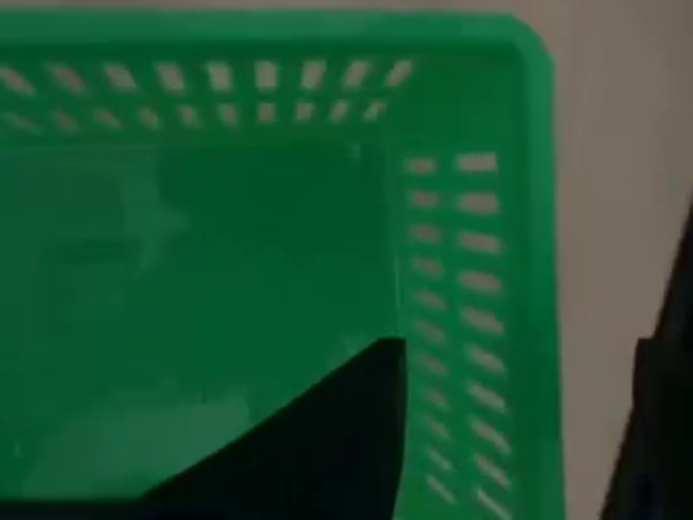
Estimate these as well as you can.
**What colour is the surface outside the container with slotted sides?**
Dull greyish beige

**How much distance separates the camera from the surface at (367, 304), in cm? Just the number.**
16.9

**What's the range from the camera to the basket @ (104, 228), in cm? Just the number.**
16.1

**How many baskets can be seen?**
There is one basket in view.

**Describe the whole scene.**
A green plastic basket with rows of slots in its sides sits on a plain greyish-beige surface, seen from above in dim light. No objects can be made out inside the visible part of it. Dark gripper parts cover some of the bottom and right of the view.

